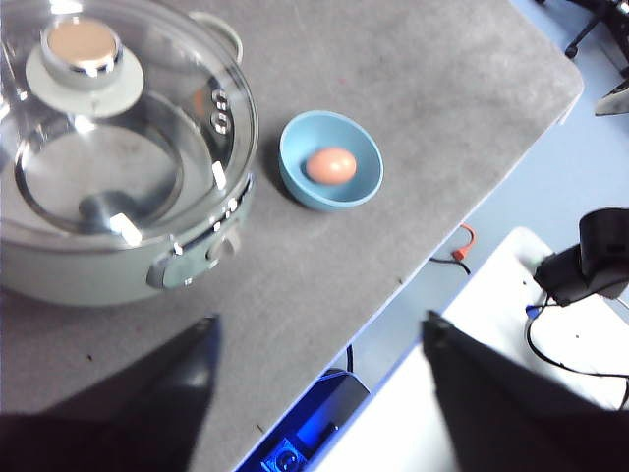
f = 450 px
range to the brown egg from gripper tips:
14.3 inches
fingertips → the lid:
14.6 inches
